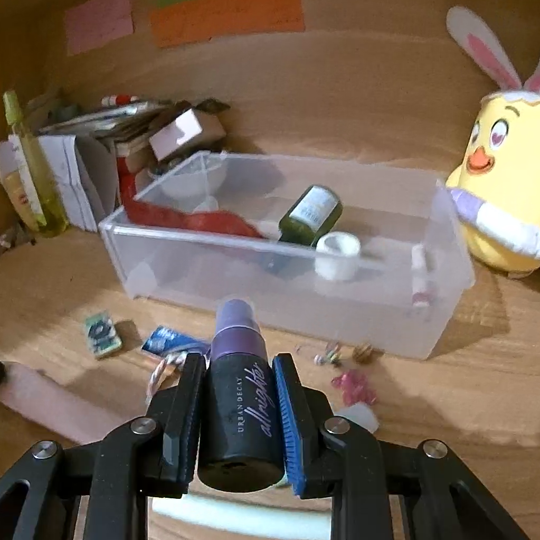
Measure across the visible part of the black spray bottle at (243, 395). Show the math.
Actual size: about 2.2 cm
Edges: (206, 394), (276, 397)
Size in the image = sqrt((276 - 206)^2 + (397 - 394)^2) = 70 px
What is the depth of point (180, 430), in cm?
7.5
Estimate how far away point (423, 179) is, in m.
0.259
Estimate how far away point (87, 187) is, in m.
0.355
